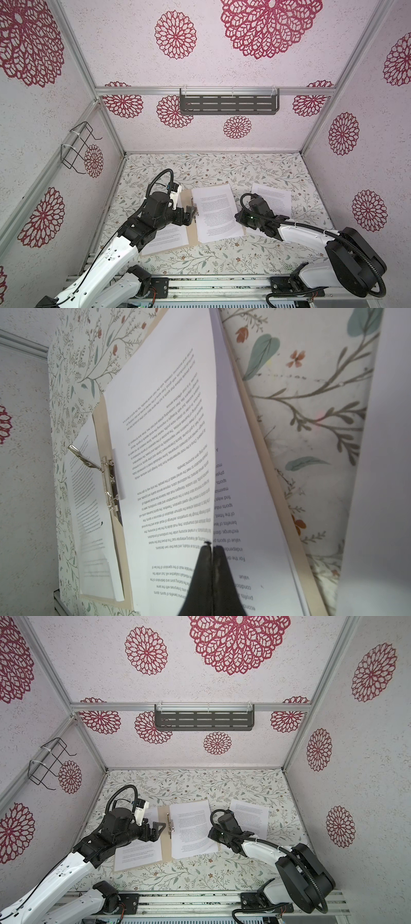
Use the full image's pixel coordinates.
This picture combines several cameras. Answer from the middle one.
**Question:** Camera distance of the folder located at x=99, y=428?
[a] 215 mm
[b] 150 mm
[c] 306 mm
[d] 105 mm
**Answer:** c

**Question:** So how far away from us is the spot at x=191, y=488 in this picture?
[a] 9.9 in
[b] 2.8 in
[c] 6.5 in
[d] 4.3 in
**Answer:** c

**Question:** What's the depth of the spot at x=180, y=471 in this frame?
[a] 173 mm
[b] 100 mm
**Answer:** a

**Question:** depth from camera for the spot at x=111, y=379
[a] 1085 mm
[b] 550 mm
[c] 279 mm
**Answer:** c

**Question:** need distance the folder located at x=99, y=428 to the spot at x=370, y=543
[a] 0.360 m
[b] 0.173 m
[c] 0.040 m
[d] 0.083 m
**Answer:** a

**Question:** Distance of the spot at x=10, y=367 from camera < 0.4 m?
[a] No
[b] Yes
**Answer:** a

